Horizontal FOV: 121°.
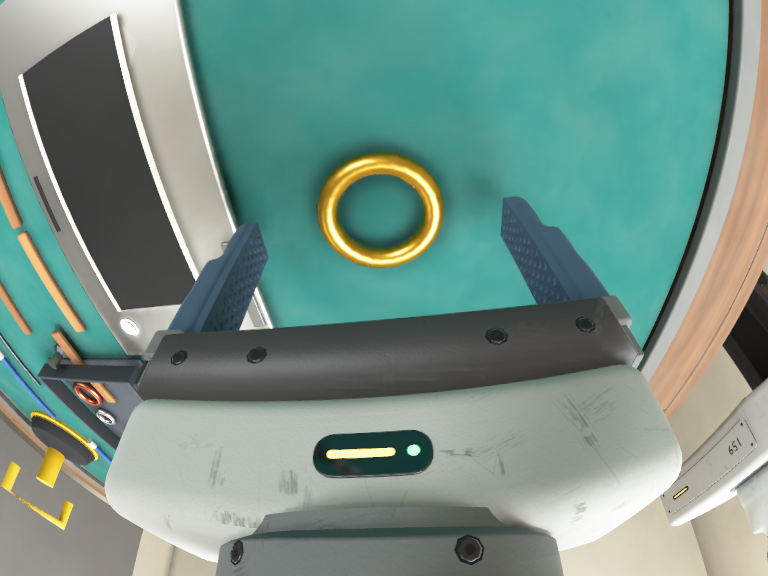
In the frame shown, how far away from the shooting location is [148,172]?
14.9cm

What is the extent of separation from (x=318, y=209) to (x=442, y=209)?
0.058 metres

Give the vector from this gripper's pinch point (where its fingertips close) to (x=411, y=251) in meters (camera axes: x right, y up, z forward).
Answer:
(0.015, -0.010, 0.017)

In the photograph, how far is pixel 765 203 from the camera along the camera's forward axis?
0.171m

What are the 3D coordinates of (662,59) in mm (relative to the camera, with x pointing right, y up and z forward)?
(140, 115, 119)

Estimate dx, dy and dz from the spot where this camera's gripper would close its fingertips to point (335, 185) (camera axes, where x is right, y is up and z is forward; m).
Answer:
(-0.020, 0.018, -0.005)

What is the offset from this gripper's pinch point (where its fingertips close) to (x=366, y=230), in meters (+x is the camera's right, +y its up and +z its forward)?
(-0.007, 0.001, 0.021)

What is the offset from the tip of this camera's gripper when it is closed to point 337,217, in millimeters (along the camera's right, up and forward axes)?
(-21, 6, 9)

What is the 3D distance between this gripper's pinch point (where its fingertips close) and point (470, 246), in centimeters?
5.5

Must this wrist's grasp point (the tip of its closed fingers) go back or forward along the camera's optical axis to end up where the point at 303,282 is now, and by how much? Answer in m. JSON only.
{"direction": "forward", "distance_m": 0.041}

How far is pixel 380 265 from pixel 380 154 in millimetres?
57

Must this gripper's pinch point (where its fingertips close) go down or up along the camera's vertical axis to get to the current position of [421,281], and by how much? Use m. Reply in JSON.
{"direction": "down", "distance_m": 0.024}

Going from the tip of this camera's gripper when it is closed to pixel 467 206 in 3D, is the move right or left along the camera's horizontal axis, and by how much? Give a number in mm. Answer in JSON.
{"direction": "right", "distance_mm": 43}

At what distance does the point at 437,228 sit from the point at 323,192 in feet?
0.184

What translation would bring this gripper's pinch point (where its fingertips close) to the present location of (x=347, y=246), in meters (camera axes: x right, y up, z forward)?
(-0.016, -0.007, 0.016)

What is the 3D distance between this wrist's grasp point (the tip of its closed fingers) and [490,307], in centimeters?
9.5

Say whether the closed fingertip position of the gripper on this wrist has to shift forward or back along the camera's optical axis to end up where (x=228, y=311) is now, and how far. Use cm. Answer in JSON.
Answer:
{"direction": "back", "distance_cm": 3.9}

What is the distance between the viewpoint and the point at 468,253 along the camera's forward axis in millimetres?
192

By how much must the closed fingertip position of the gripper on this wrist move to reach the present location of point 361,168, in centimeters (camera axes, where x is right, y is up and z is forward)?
(-0.8, 2.4, -1.0)

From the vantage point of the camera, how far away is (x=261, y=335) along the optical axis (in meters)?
0.079
